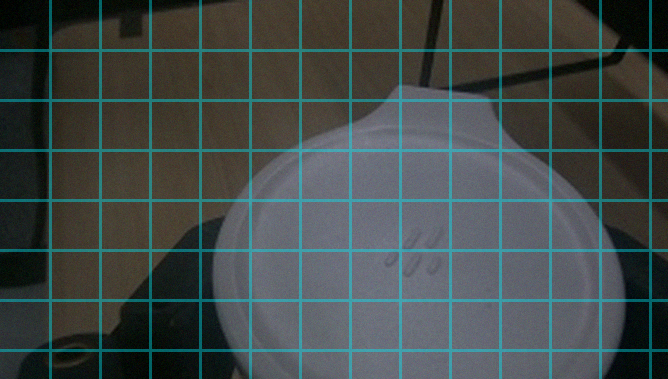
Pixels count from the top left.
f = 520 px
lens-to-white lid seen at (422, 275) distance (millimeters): 78
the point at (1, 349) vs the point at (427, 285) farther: point at (1, 349)
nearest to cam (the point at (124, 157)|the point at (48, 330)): point at (48, 330)
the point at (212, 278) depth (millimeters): 79
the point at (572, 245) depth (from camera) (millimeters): 80
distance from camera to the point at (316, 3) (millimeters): 728
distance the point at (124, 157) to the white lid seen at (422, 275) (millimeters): 482
